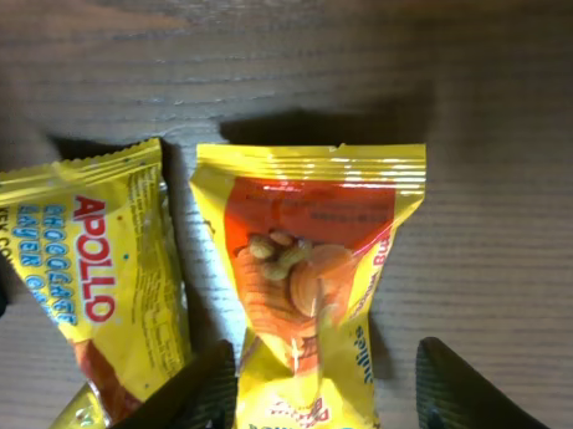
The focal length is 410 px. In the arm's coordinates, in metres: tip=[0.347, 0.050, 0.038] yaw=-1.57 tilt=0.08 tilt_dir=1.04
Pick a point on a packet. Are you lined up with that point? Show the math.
Packet: at (306, 205)
Going straight down, the gripper lands at: (324, 329)
Gap right in the image: about -0.006 m
Gap up in the image: about 0.030 m
Image right, in the arm's axes = (cos(yaw), sin(yaw)) = (cos(-1.57), sin(-1.57)) = (0.001, -1.000)
Image up, in the arm's axes = (-sin(yaw), cos(yaw)) = (1.000, 0.001)
Move = gap right * image right + gap up * image up = -0.006 * (0.001, -1.000) + 0.030 * (1.000, 0.001) = (0.030, 0.006) m
Target = tip + move = (0.347, 0.050) + (0.030, 0.006) = (0.377, 0.056) m
Distance to move = sqrt(0.030^2 + 0.006^2) = 0.031 m
Lined up (within 0.02 m)? 0.031 >= 0.02, so no
